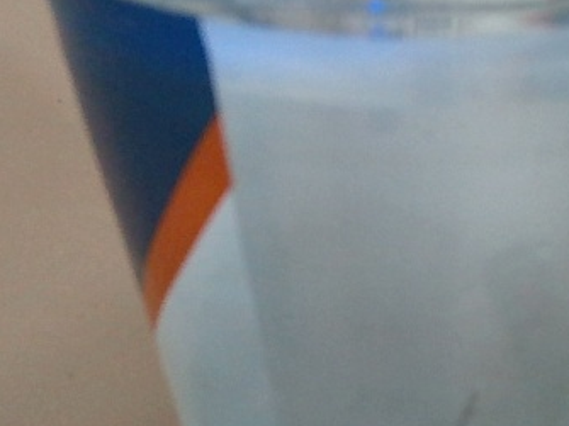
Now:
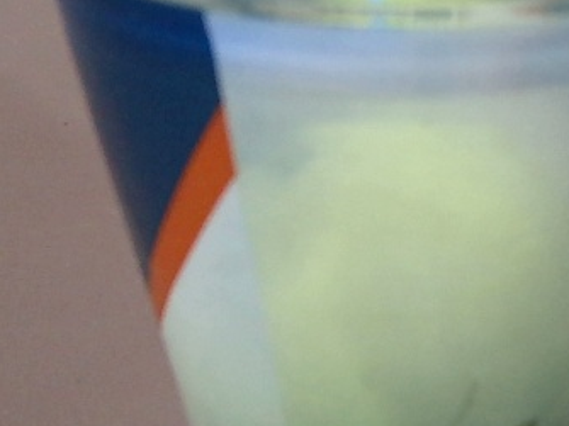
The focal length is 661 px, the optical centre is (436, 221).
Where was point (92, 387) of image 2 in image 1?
[86, 382]
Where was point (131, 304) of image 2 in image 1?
[126, 294]
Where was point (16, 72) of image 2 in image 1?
[12, 46]
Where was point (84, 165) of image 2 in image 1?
[80, 146]
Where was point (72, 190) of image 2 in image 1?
[67, 173]
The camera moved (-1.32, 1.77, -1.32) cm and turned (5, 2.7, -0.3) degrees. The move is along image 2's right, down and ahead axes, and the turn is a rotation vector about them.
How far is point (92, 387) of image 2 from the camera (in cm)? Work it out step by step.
Match in image 1: (86, 382)
Lens distortion: small
Without the rotation = (86, 382) rotated by (-5, -2.7, 0.3) degrees = (34, 448)
Shift in y = 448 - 387 = 61 px
Pixels from centre = 448 - 221 = 227 px
Depth = (focal length * move down - pixels from centre * move ahead) / shift = (661 * 1.77 - 227 * (-1.32)) / 61 = (1169.97 - (-299.64)) / 61 = 1469.61 / 61 = 24.1 cm
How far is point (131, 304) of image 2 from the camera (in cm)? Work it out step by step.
Match in image 1: (126, 294)
Lens distortion: small
Without the rotation = (126, 294) rotated by (-5, -2.7, 0.3) degrees = (82, 354)
Shift in y = 354 - 304 = 50 px
Pixels from centre = 354 - 221 = 133 px
Depth = (focal length * move down - pixels from centre * move ahead) / shift = (661 * 1.77 - 133 * (-1.32)) / 50 = (1169.97 - (-175.56)) / 50 = 1345.53 / 50 = 26.9 cm
